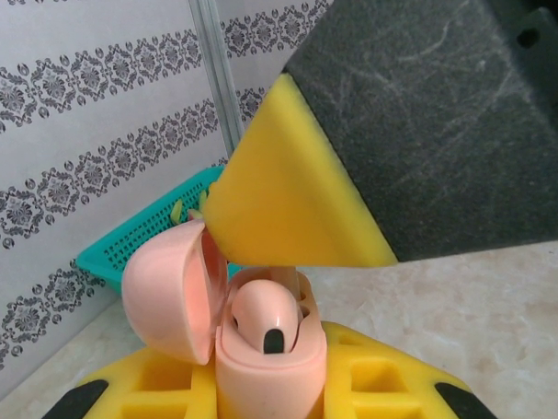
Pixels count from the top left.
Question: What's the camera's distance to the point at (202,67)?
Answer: ~73.7 cm

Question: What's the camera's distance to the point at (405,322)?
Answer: ~45.2 cm

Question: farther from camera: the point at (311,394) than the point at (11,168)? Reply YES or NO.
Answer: NO

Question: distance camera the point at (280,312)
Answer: ~6.3 cm

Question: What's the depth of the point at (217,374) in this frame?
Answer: ~6.1 cm

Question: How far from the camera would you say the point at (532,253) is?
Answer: ~51.9 cm

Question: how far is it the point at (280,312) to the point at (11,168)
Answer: ~52.1 cm

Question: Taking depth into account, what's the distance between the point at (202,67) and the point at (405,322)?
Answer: ~60.5 cm

